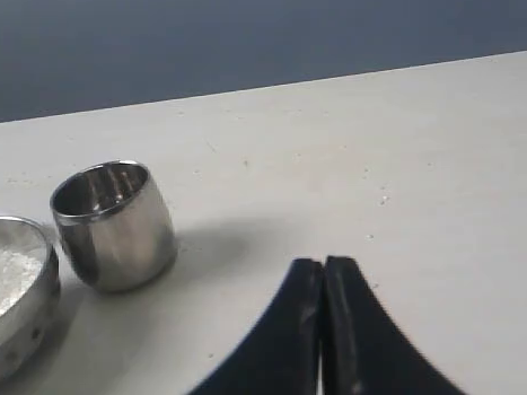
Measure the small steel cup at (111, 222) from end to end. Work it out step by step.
Real size ≈ 9.5 cm
Edges: (87, 168), (141, 286)
Apparent size = √((141 − 87)² + (286 − 168)²) = 130 px
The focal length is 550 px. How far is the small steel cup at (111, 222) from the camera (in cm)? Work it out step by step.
Depth = focal length × real size / apparent size = 550 × 9.5 / 130 = 40.2 cm
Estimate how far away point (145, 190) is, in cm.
37.9
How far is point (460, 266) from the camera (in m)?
0.381
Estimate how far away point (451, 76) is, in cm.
64.9
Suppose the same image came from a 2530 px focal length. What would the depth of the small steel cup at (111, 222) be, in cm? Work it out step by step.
Depth = focal length × real size / apparent size = 2530 × 9.5 / 130 = 184.9 cm
